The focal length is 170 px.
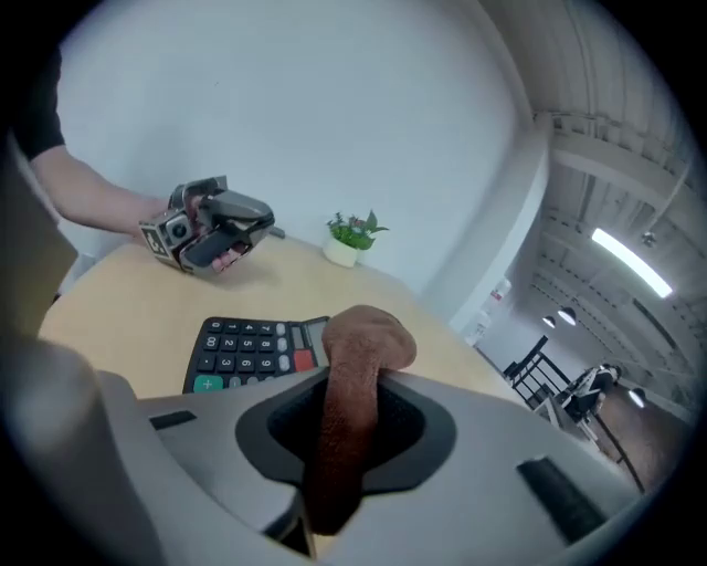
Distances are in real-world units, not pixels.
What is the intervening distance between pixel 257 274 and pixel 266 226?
0.14 m

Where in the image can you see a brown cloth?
(366, 338)

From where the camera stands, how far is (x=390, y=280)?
2.731ft

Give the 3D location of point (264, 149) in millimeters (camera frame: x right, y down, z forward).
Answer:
(-286, -434, 424)

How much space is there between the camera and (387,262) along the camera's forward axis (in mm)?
908

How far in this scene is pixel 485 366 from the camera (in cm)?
48.2

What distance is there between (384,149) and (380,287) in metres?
0.57

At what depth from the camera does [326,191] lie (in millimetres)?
589

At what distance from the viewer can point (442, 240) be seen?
3.317ft

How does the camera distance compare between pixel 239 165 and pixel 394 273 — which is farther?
pixel 394 273

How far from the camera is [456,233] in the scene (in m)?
1.04

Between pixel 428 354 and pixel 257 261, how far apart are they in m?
0.44

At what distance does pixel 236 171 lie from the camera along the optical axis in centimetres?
42.4

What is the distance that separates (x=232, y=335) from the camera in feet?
0.45

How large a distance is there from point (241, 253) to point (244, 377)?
0.514 feet

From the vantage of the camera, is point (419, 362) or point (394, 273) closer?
point (419, 362)

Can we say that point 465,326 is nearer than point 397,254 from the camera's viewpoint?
No

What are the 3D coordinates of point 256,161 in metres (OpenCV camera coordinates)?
(-0.313, -0.396, 0.435)
